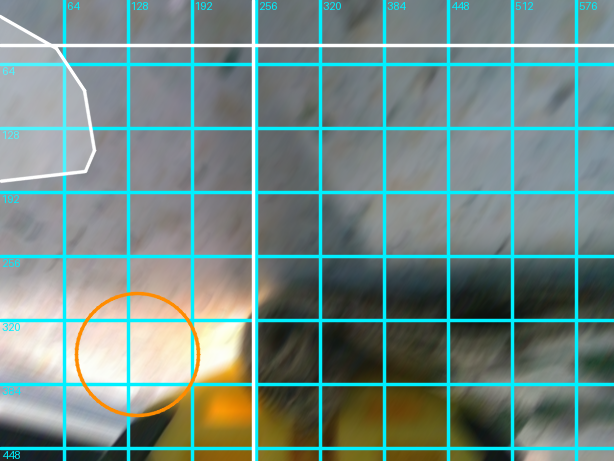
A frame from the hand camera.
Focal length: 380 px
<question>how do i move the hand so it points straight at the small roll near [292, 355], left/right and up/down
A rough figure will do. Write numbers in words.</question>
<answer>Left zero centimetres, up two centimetres.</answer>
